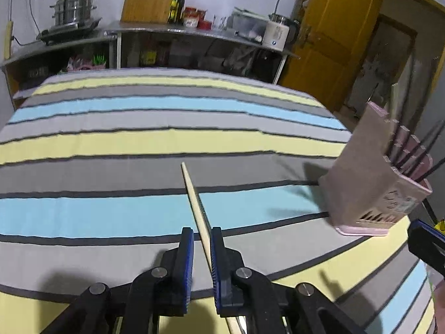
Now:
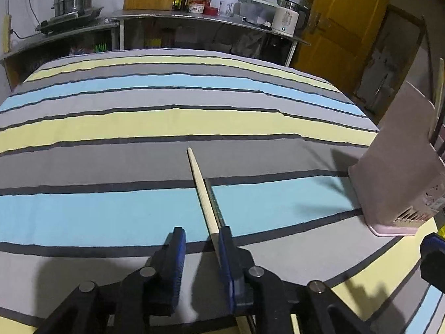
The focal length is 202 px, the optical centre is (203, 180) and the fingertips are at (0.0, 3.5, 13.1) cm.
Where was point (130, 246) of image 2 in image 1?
[139, 237]
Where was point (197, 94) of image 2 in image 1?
[189, 115]
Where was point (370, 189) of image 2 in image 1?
[337, 194]
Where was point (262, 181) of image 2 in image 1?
[240, 189]
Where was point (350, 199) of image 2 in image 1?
[317, 204]
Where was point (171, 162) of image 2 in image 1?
[168, 174]
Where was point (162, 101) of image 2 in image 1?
[160, 123]
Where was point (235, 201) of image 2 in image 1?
[217, 205]
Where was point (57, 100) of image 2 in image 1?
[68, 116]
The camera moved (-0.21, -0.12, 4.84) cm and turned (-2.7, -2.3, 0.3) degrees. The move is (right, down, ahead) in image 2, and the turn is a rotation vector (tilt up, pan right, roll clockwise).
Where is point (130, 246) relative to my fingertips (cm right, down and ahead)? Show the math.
Same point in image 1: (139, 237)
Lens distortion: too large to triangulate
Estimated depth ≈ 11.8 cm
Right of the camera ≈ -4.7 cm
Down from the camera ≈ 4.2 cm
From the fingertips = (right, down, depth) - fingertips = (-4.7, 4.2, 11.8) - (0.0, 3.5, 13.1) = (-4.7, 0.7, -1.3) cm
Would the fingertips close on that exact spot? maybe
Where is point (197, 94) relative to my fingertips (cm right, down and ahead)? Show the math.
Same point in image 1: (189, 115)
Lens distortion: too large to triangulate
Estimated depth ≈ 24.0 cm
Right of the camera ≈ -0.7 cm
Down from the camera ≈ -11.0 cm
From the fingertips = (right, down, depth) - fingertips = (-0.7, -11.0, 24.0) - (0.0, 3.5, 13.1) = (-0.7, -14.5, 10.9) cm
Would the fingertips close on that exact spot? no
